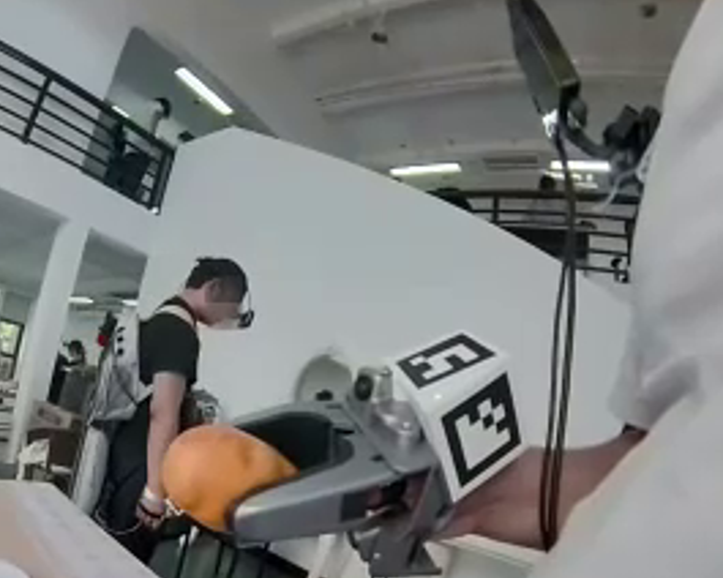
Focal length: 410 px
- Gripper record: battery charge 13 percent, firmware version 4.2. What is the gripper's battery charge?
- 13 percent
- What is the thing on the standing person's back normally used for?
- It is normally used for carrying things on the back.
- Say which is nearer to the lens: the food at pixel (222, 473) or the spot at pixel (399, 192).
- The food at pixel (222, 473)
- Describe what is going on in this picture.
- A grey gripper with black-and-white square markers on it is holding a round orange object in a large white indoor space. A person in a black T-shirt wearing a backpack stands to the left, looking down. Black railings line the upper level, and ceiling lights are on overhead.
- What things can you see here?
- A gripper, a round orange object, printed square markers, a person with a backpack, black railings, hanging cables and ceiling lights.
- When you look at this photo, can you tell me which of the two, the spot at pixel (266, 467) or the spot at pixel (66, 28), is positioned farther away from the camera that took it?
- The spot at pixel (66, 28)
